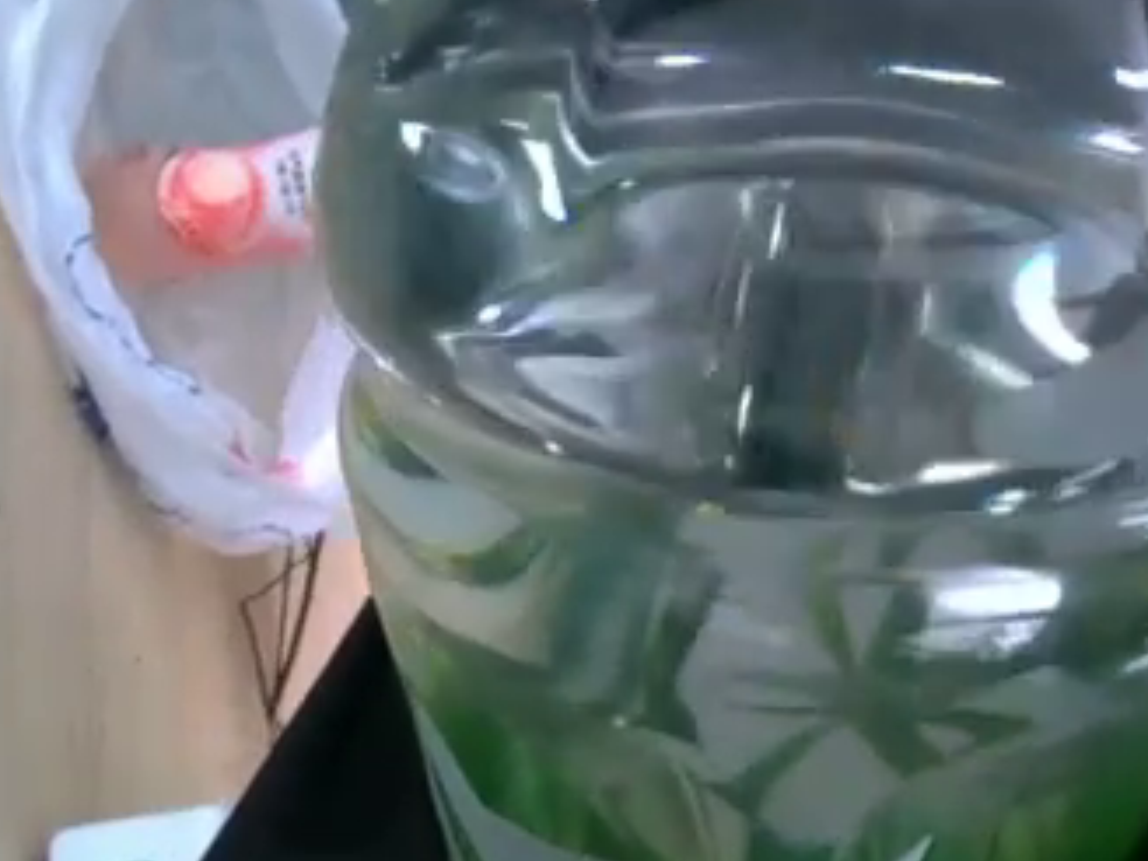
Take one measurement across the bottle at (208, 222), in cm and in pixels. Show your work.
True size: about 6.0 cm
Edge pixels: (199, 147), (214, 269)
Size in pixels = sqrt((214 - 199)^2 + (269 - 147)^2) = 123 px
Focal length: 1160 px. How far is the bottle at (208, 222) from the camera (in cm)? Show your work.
Depth = focal length * true size / size in pixels = 1160 * 6.0 / 123 = 56.6 cm
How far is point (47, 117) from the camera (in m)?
0.463
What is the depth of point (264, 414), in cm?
66.1
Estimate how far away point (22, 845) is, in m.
0.335
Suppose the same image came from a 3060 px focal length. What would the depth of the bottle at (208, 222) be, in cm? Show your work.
Depth = focal length * true size / size in pixels = 3060 * 6.0 / 123 = 149.3 cm
